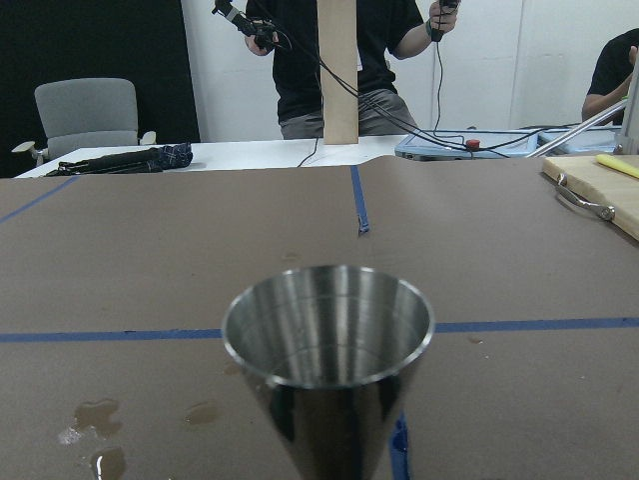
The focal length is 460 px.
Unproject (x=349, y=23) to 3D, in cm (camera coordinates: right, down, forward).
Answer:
(7.3, -53.8, 114.0)

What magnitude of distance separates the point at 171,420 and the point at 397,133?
1.348 meters

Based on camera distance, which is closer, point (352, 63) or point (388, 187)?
point (388, 187)

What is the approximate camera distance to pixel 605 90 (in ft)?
5.648

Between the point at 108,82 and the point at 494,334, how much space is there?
92.58 inches

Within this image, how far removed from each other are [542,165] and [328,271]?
1.797 ft

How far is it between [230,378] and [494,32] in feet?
8.337

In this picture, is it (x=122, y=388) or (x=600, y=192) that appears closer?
(x=122, y=388)

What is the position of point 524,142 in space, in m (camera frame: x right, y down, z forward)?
(0.459, -0.225, 1.042)

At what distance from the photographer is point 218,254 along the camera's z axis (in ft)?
1.371

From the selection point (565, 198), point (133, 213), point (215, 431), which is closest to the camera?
point (215, 431)

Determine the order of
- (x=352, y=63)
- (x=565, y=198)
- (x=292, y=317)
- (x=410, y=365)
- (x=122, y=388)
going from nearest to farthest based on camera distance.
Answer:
(x=410, y=365) < (x=292, y=317) < (x=122, y=388) < (x=565, y=198) < (x=352, y=63)

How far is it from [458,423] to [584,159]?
468 millimetres

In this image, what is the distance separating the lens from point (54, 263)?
417 mm

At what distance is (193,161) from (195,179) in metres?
0.551

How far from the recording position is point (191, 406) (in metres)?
0.246

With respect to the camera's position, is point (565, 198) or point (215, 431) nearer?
point (215, 431)

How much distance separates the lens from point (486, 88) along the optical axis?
245.1cm

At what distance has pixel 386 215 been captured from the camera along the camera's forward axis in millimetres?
483

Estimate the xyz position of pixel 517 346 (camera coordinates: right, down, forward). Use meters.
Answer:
(0.119, 0.062, 0.279)

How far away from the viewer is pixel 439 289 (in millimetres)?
344

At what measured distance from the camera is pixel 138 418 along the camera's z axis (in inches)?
9.47

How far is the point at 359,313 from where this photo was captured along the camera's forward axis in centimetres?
13.1
